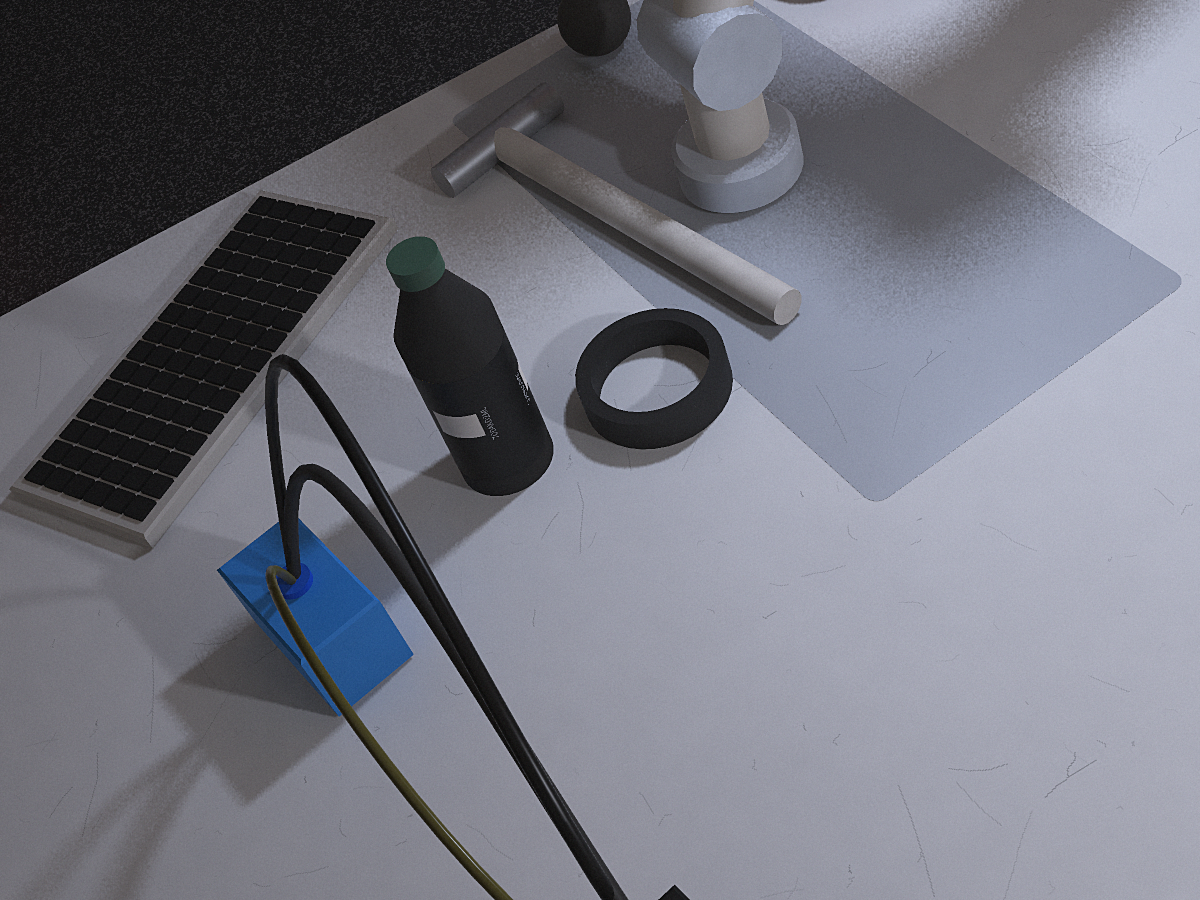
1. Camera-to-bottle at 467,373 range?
The bottle at 467,373 sits about 0.935 m away.
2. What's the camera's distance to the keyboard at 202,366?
Approximately 1.140 m.
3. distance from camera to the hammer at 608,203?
1.129 m from the camera.
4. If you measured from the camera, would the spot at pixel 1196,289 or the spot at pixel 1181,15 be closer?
Going with the spot at pixel 1196,289.
